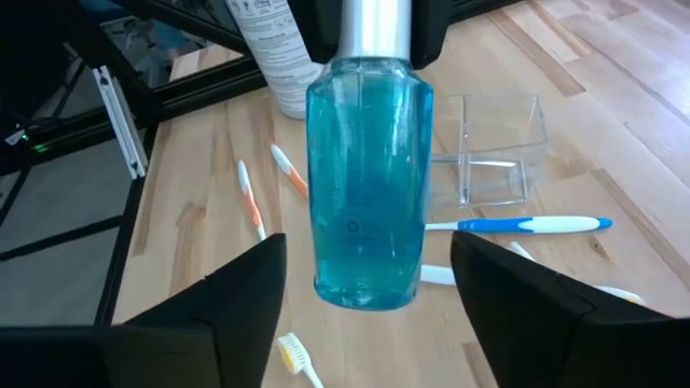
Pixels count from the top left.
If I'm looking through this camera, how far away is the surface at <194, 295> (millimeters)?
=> 68
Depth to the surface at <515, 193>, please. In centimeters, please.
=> 32.2
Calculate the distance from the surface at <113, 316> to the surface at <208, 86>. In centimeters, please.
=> 34.5
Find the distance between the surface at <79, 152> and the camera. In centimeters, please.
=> 56.1
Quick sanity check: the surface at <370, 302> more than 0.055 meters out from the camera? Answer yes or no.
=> Yes.
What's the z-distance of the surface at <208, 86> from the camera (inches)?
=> 21.3
